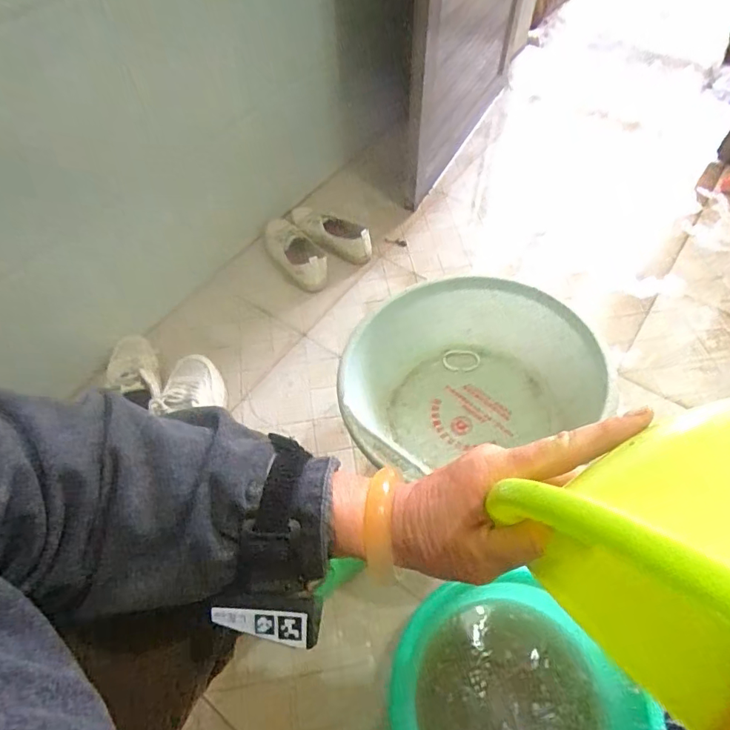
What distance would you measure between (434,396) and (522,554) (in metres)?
0.491

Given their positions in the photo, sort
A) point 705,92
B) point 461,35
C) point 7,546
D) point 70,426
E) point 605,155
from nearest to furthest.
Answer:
point 7,546
point 70,426
point 461,35
point 605,155
point 705,92

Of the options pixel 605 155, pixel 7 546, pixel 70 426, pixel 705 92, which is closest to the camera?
pixel 7 546

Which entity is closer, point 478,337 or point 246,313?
point 478,337

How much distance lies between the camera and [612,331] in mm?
1126

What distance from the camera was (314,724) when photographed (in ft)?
2.405

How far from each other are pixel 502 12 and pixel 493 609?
141.5 cm

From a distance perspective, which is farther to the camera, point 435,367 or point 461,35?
point 461,35

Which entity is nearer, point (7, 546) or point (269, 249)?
point (7, 546)

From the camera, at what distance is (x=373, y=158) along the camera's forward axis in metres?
1.265

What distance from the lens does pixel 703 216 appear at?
1.337 m

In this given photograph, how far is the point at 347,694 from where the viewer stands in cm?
74.9

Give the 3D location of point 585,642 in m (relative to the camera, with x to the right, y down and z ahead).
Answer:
(0.330, 0.415, 0.729)

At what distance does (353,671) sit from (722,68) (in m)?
2.680

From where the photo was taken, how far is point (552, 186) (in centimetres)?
155.1

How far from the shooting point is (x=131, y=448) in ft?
0.964

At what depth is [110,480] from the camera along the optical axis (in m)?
0.285

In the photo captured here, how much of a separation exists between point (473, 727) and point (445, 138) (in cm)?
129.1

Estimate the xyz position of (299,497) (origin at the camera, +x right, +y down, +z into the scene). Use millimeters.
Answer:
(-40, 82, 300)

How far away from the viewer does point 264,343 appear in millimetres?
1135

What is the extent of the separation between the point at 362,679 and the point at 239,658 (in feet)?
0.642

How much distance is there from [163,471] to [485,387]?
55.8 cm

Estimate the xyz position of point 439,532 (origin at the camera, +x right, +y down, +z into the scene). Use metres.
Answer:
(0.042, 0.095, 0.277)
